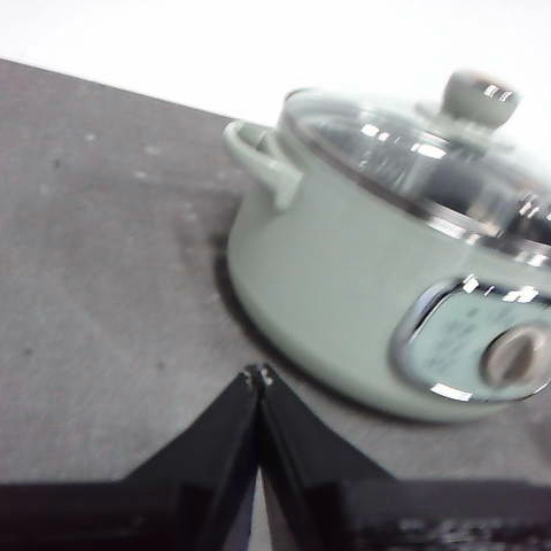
If the knob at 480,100 gets towed away from the middle of the image, which side goes last, left or right?
Answer:
left
To drag the knob toward the middle of the image, which side of it do you hold, left or right?
Answer:
left
Suppose a robot drags the pot at 411,258 a little to the right. Relative to the image, is that toward the centre or away from the centre?
Answer:
away from the centre
